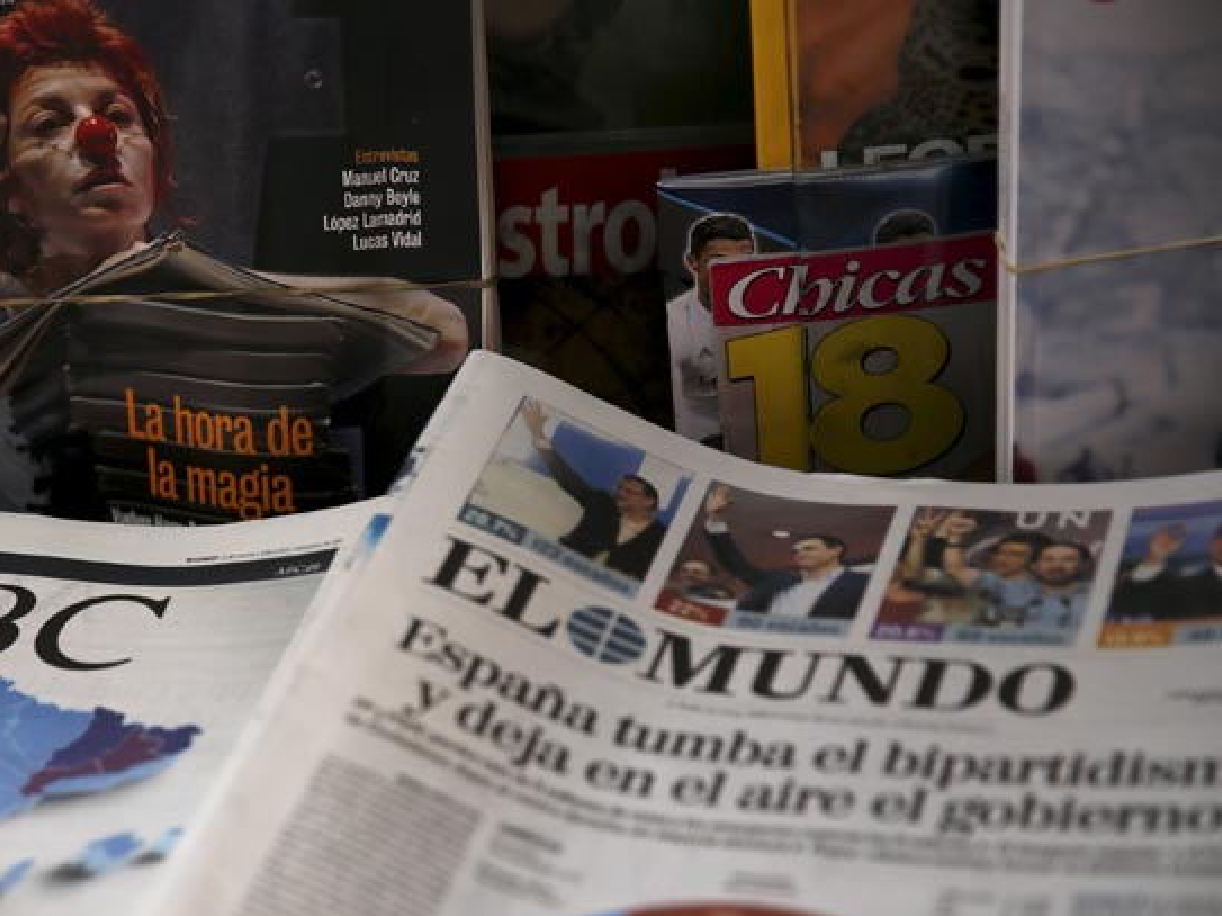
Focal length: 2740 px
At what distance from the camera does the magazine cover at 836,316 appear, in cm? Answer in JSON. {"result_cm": 102.9}
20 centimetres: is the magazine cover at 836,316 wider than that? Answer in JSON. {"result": false}
